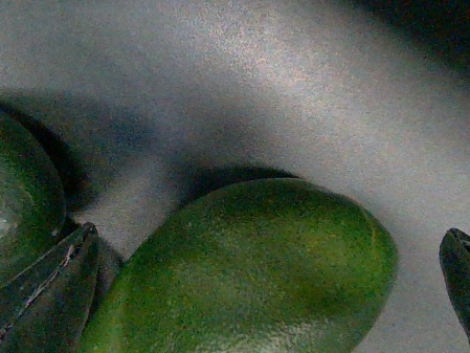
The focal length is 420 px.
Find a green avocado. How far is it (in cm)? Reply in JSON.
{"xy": [263, 281], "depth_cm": 9.7}
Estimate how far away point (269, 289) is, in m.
0.096
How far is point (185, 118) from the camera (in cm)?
13.9
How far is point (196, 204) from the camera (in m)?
0.116
